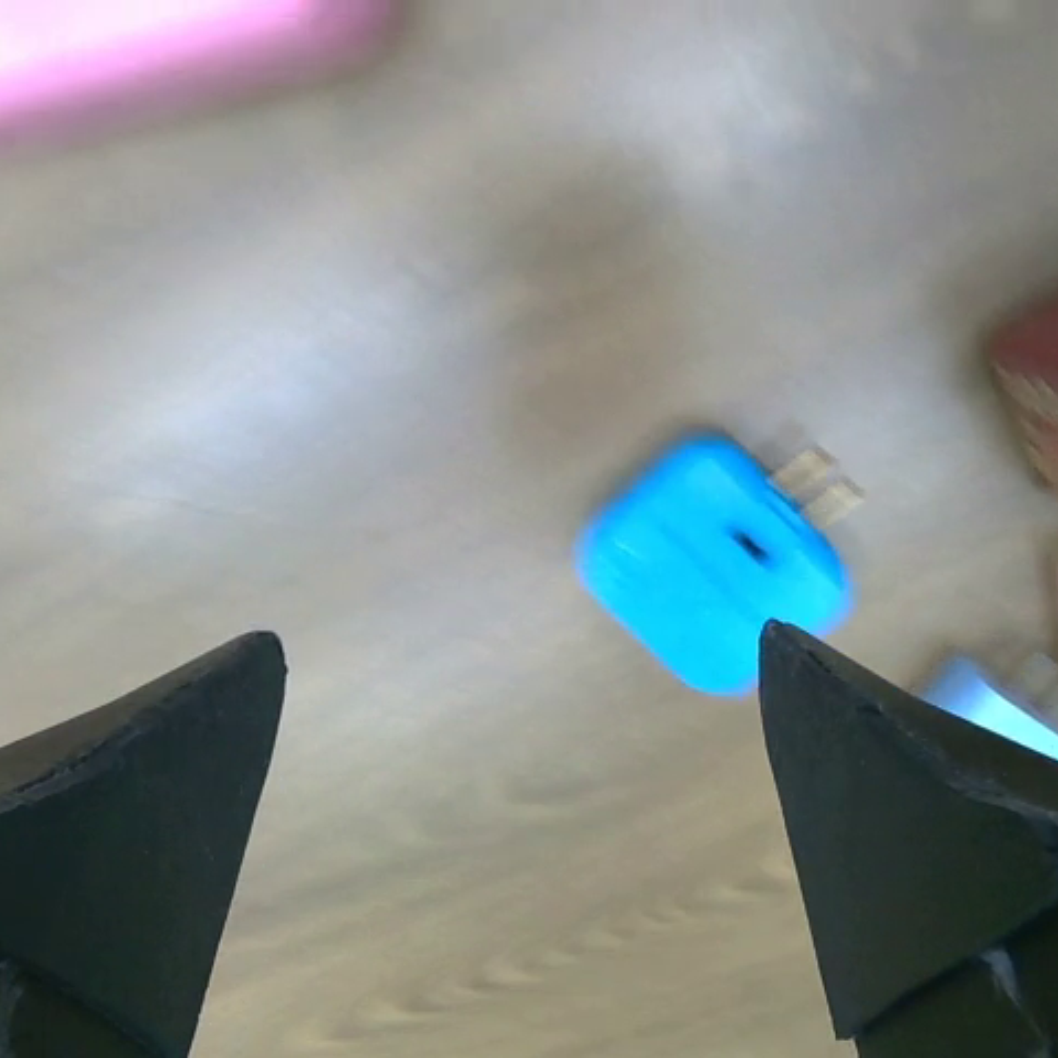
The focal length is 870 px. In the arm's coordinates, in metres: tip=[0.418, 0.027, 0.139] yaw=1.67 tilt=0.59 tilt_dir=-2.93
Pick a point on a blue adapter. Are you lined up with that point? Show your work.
Blue adapter: pixel (719, 563)
Where the gripper would land: (560, 491)
Offset right in the image ≈ 0.045 m
Offset up in the image ≈ -0.016 m
Image right, in the arm's axes = (cos(yaw), sin(yaw)) = (cos(1.67), sin(1.67)) = (-0.099, 0.995)
Image up, in the arm's axes = (-sin(yaw), cos(yaw)) = (-0.995, -0.099)
Move = offset right · image right + offset up · image up = 0.045 · (-0.099, 0.995) + (-0.016) · (-0.995, -0.099) = (0.011, 0.046) m
Goal = tip + move = (0.418, 0.027) + (0.011, 0.046) = (0.429, 0.073) m
Distance to move = √(0.011² + 0.046²) = 0.047 m
Lined up (within 0.02 m)? 0.047 ≥ 0.02, so no
